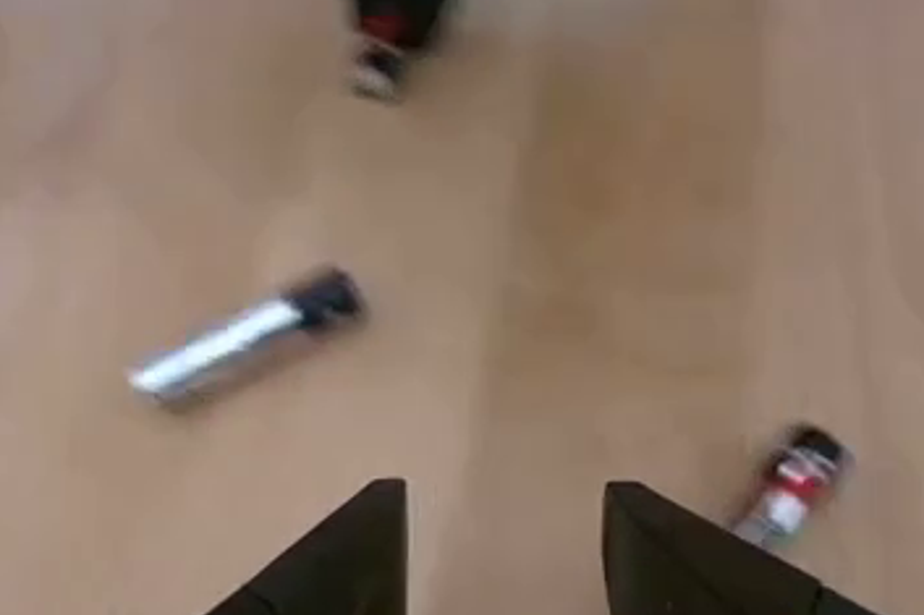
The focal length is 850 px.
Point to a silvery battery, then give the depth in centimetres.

<242, 338>, 16 centimetres

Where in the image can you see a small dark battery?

<789, 480>

